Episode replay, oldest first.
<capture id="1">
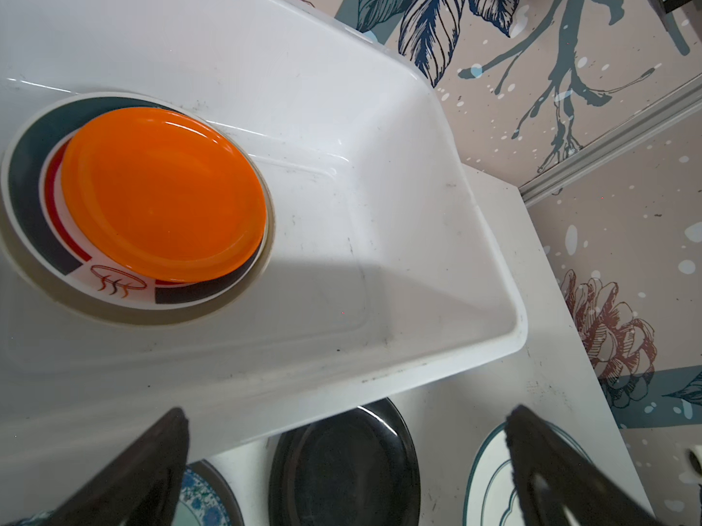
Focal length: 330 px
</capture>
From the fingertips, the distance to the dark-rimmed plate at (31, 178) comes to 9.4 inches.
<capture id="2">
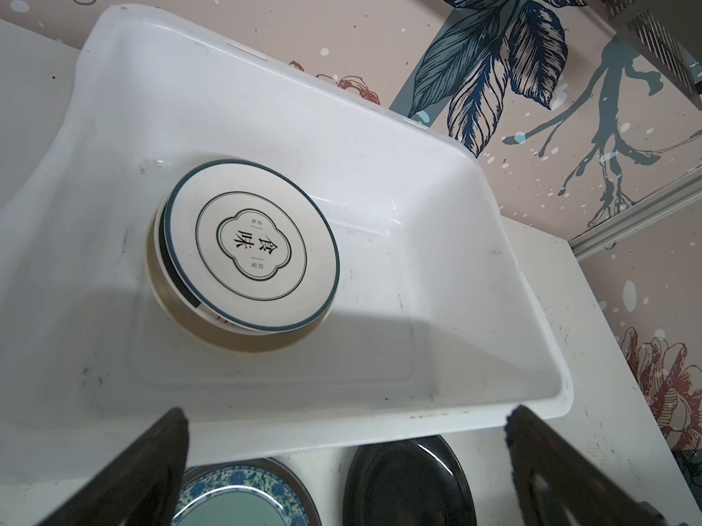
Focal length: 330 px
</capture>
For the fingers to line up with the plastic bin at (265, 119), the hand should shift 3.3 inches to the left.
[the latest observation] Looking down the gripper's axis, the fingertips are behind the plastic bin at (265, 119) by 12.3 inches.
